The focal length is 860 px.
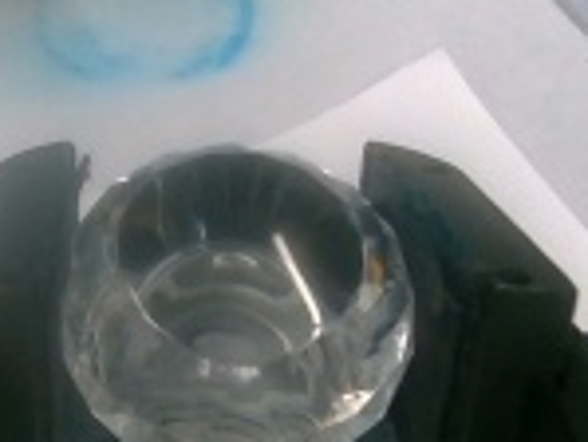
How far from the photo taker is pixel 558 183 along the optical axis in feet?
0.566

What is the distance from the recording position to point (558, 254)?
16.3cm

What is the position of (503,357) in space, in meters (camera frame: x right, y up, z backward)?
(0.018, -0.012, -0.082)

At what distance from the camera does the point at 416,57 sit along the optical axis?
0.611 feet

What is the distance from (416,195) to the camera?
97mm

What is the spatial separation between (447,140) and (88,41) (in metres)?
0.077

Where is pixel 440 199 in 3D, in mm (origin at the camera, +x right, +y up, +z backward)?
(15, 2, -95)

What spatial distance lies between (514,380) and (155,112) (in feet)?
0.351

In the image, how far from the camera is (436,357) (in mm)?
87

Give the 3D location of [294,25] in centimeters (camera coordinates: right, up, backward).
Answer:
(-0.1, 4.2, -18.7)

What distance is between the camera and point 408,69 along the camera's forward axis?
18.4 cm

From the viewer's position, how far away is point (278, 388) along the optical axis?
0.081 m

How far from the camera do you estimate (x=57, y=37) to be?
0.179 meters

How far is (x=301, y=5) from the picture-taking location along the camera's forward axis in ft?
0.626
